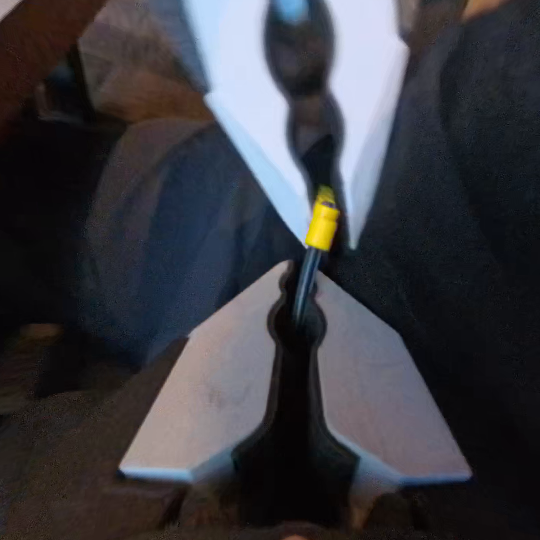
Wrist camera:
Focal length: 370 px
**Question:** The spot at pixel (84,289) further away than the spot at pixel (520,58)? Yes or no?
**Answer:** yes

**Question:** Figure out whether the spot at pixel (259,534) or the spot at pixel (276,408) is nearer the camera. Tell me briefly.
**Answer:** That would be the spot at pixel (259,534).

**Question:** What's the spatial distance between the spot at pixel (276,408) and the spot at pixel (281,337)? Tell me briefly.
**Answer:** About 0.039 m, straight-line.

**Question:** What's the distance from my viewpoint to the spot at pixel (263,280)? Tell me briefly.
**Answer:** The spot at pixel (263,280) sits about 0.120 m away.

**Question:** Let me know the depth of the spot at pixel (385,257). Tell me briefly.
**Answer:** The depth is 0.116 m.

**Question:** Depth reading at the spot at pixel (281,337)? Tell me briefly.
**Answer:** Depth: 0.113 m.

